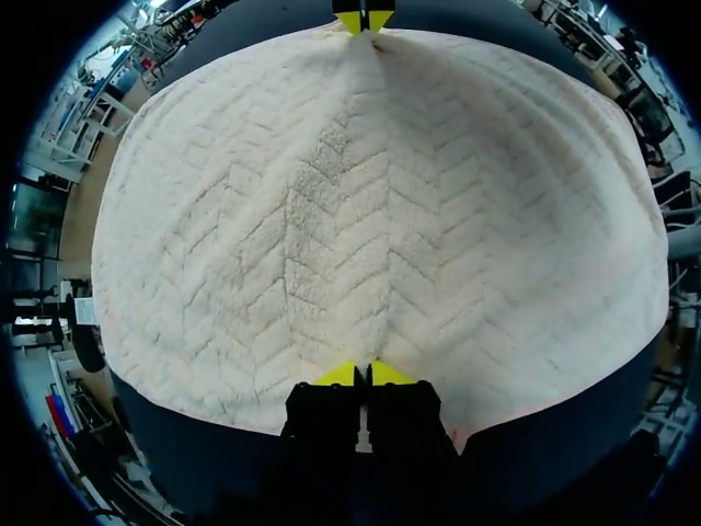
From the camera, how far is the spot at 220,96 in meters? Leave out the unit. Answer: 0.115
From the camera, how far is the spot at 535,194 in meters? Leave out the unit. Answer: 0.102
From the camera, how far is the spot at 313,123 in meters? Leave out the unit. Answer: 0.107
From the camera, how far is the spot at 285,275 in meters? Leave out the unit. Answer: 0.106
From the camera, how far is the spot at 345,226 in meters? Leave out the unit. Answer: 0.107
